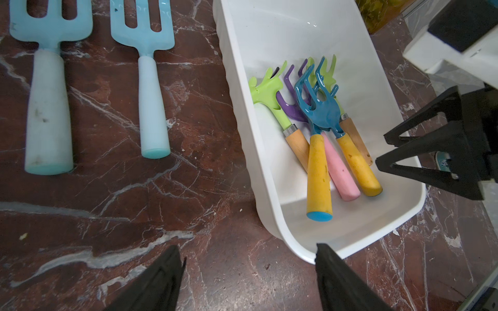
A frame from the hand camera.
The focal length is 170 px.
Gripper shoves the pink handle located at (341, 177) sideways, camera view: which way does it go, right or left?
Right.
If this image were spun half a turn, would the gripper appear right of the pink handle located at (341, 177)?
Yes.
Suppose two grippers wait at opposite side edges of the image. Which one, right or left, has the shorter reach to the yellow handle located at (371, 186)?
Right.
